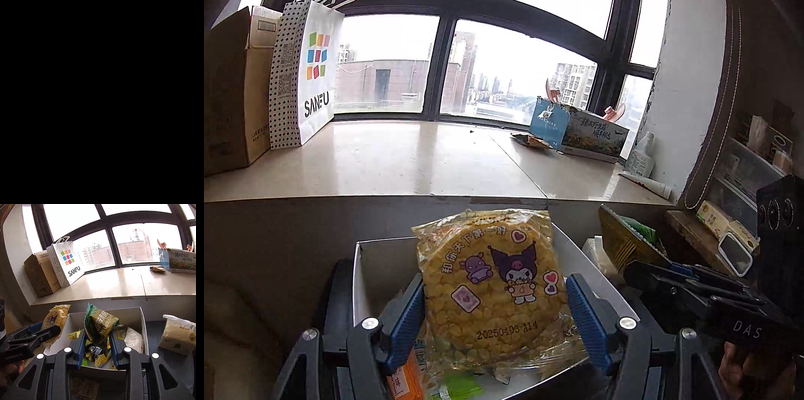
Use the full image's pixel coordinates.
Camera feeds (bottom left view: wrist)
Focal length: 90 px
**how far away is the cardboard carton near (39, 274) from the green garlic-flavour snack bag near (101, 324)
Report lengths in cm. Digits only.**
76.1

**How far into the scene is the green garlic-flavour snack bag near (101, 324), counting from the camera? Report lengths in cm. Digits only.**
10.1

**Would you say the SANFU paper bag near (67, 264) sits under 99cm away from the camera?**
yes

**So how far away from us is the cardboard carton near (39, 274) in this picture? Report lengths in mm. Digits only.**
633

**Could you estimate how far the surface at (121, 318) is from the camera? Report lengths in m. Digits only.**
0.322

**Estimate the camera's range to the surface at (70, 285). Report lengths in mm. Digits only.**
748

